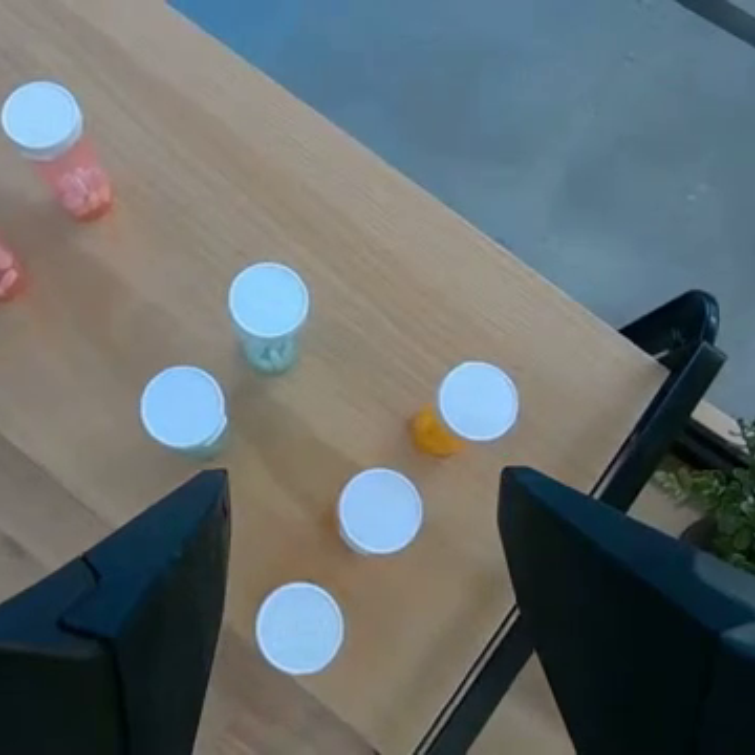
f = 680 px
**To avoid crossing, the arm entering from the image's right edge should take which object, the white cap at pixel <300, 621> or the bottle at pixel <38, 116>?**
the white cap

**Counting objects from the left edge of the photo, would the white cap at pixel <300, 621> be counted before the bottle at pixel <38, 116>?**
no

